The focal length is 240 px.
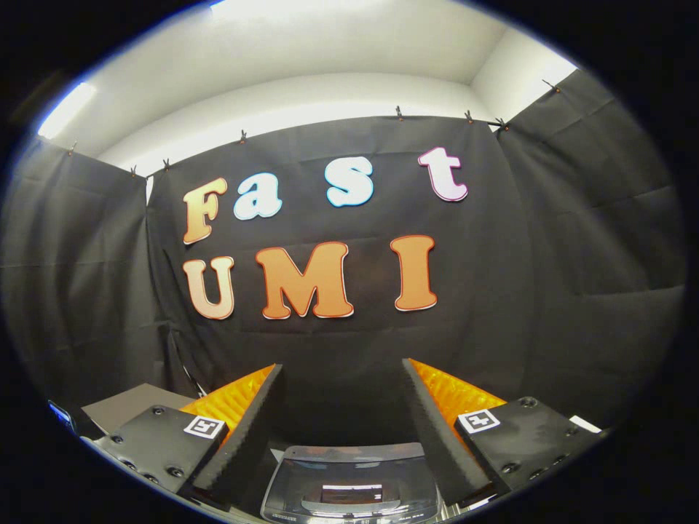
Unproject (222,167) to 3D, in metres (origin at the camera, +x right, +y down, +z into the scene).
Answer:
(-0.662, -0.579, 1.005)

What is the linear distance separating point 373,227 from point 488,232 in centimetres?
49.5

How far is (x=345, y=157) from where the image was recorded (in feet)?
3.13

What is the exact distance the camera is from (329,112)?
4.175 feet

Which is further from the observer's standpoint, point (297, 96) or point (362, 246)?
point (297, 96)

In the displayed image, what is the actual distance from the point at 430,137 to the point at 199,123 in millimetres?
1917

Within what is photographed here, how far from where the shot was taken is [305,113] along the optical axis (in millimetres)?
1281

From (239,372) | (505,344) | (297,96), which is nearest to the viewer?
(505,344)

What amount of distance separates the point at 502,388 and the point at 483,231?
0.85m

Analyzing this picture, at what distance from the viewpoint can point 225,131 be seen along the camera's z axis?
1.33m

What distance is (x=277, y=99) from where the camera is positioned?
4.348ft

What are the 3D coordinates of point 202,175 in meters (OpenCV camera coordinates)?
(-0.792, -0.550, 1.007)

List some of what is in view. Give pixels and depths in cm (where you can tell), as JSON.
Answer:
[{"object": "glossy grey washing machine lid", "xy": [350, 484]}, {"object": "black cloth booth wall", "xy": [343, 342], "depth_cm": 86.9}]

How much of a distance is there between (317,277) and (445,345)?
60.7 centimetres

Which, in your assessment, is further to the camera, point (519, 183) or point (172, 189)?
point (172, 189)

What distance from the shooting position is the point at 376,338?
2.824ft

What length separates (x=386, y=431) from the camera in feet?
2.66

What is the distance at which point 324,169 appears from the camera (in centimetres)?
95.5
